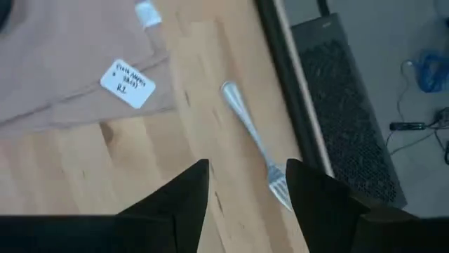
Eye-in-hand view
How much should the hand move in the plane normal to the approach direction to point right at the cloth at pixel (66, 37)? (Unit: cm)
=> Left: 18.1 centimeters, up: 6.2 centimeters
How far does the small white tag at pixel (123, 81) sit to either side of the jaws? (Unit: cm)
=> Left: 12.5 centimeters
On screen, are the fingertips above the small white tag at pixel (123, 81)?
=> No
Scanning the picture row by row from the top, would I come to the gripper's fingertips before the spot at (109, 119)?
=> No
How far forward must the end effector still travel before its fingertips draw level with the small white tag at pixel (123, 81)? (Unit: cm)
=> About 15.9 centimeters
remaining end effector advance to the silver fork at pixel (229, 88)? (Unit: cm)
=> About 19.2 centimeters
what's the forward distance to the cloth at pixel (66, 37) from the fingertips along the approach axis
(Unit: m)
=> About 0.162 meters
